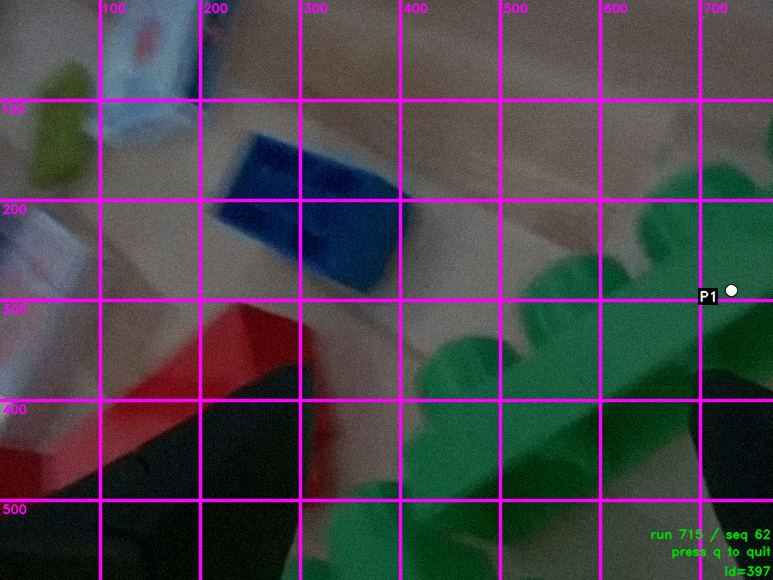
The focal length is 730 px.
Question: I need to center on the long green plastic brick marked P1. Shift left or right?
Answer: I'd say right.

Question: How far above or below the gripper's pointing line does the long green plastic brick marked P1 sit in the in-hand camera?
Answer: Offset is 0.8 cm up.

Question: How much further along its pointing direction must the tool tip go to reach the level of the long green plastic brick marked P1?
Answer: It's 2.1 cm.

